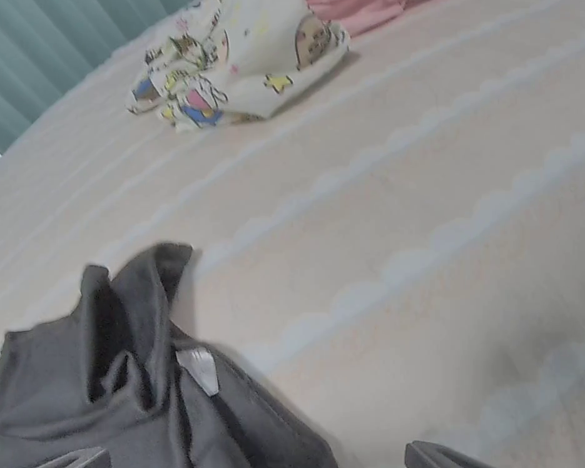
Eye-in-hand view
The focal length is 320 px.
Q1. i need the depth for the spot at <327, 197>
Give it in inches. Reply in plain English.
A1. From the viewpoint of this photo, the spot at <327, 197> is 7.9 in away.

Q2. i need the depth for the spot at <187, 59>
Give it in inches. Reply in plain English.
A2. From the viewpoint of this photo, the spot at <187, 59> is 14.5 in away.

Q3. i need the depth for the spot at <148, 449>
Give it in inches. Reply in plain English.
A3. From the viewpoint of this photo, the spot at <148, 449> is 5.0 in away.

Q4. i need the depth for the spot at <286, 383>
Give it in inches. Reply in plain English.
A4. From the viewpoint of this photo, the spot at <286, 383> is 5.4 in away.

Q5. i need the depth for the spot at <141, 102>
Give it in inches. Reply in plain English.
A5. From the viewpoint of this photo, the spot at <141, 102> is 15.7 in away.

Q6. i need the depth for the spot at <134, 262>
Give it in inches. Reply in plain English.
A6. From the viewpoint of this photo, the spot at <134, 262> is 7.5 in away.

